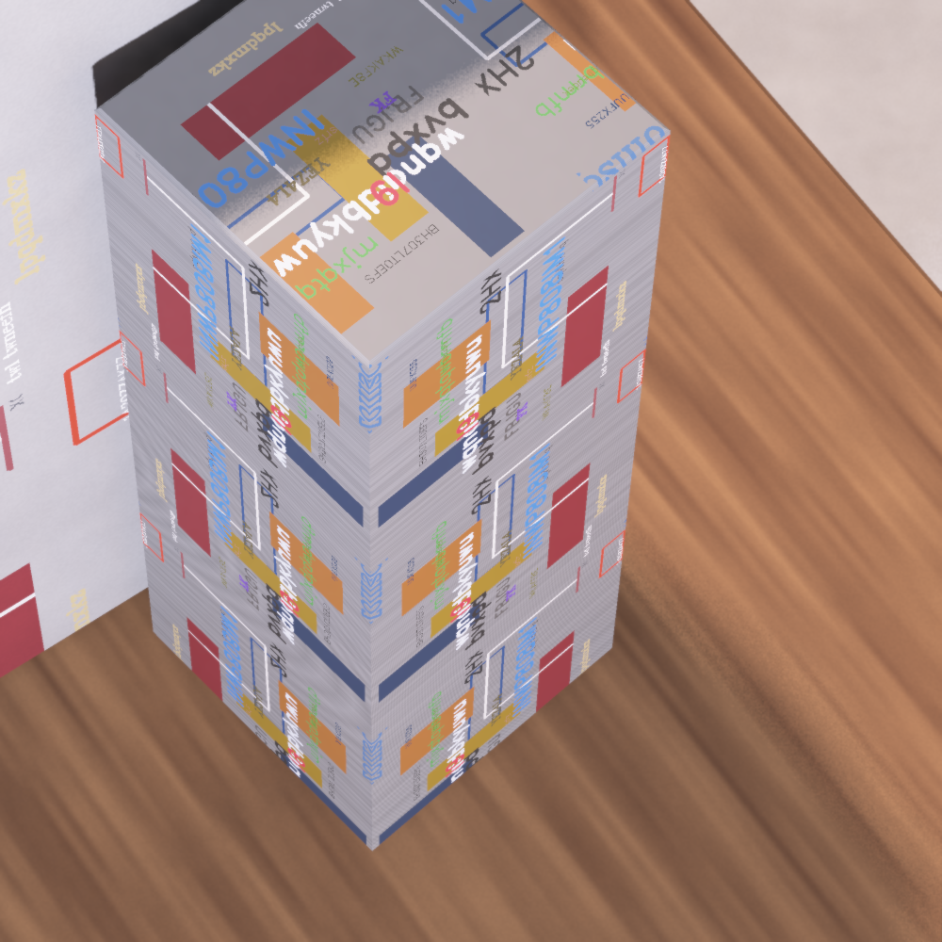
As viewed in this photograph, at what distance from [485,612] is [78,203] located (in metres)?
0.126

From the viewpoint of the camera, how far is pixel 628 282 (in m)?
0.735

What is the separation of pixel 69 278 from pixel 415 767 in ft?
0.466

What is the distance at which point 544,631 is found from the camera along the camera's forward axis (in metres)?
0.837

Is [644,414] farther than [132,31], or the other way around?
[644,414]

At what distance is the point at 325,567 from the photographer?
759 mm

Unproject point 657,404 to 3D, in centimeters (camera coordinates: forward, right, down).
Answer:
(91.0, 4.3, -1.5)

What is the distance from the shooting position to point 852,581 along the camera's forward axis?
0.889 m

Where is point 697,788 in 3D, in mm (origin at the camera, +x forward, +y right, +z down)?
(864, 49, 69)

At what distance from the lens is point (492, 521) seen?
2.524ft

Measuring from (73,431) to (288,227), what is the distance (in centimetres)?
13.4

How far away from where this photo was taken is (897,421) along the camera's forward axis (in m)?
0.909

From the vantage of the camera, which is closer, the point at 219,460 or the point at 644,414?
the point at 219,460

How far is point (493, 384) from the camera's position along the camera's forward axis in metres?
0.721

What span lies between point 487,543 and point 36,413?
95mm

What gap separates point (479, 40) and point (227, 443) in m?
0.100

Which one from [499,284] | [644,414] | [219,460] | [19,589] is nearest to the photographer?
[499,284]

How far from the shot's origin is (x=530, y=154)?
0.696 meters

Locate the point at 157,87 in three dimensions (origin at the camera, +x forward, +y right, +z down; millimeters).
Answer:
(701, -55, -68)

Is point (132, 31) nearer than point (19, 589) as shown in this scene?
Yes

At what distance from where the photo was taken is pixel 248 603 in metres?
0.811

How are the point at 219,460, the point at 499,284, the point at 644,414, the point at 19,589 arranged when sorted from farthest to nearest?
the point at 644,414 > the point at 19,589 > the point at 219,460 > the point at 499,284
